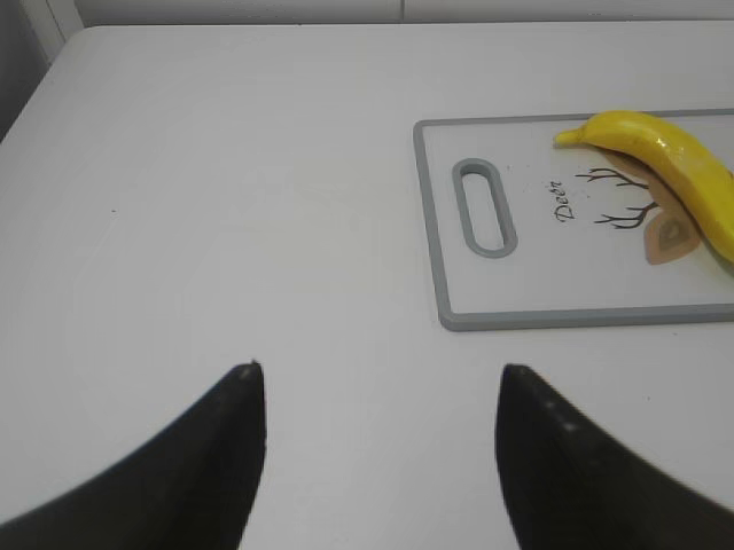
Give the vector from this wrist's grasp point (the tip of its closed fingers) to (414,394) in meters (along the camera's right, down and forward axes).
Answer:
(0.026, 0.054, 0.239)

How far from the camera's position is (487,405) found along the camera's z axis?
354 mm

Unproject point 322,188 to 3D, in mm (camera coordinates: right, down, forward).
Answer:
(-41, -61, 483)

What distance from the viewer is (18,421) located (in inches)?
13.85

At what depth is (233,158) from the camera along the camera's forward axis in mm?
509

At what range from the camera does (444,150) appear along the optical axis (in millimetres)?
507

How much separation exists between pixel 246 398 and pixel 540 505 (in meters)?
0.054

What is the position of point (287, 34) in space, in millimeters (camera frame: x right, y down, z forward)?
(-95, -256, 646)

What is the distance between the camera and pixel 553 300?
400 millimetres

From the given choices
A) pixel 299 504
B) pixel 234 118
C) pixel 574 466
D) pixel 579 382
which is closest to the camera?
pixel 574 466

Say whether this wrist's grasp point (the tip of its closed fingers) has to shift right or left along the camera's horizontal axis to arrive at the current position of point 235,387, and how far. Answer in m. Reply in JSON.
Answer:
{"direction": "left", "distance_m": 0.027}

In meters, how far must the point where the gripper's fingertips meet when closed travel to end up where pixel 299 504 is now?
0.228

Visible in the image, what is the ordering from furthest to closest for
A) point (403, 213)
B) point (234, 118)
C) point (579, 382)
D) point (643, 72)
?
point (643, 72), point (234, 118), point (403, 213), point (579, 382)

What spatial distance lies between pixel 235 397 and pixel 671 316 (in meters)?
0.374

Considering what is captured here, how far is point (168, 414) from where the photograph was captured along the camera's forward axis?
1.160 ft

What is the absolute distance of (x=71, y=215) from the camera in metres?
0.465

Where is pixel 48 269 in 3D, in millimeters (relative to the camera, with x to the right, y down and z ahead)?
(-242, 8, 428)

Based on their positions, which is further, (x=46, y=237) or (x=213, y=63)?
(x=213, y=63)

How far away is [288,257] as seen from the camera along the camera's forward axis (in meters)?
0.434

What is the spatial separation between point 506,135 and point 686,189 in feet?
0.509

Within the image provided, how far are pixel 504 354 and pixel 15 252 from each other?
14.79 inches

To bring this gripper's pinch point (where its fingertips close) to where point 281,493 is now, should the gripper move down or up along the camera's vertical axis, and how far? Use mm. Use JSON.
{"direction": "down", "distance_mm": 101}

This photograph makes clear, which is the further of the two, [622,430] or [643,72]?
[643,72]

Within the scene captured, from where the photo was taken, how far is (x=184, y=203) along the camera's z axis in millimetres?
473

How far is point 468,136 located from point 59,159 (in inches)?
14.61

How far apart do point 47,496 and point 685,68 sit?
66.6cm

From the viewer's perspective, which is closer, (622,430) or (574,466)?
(574,466)
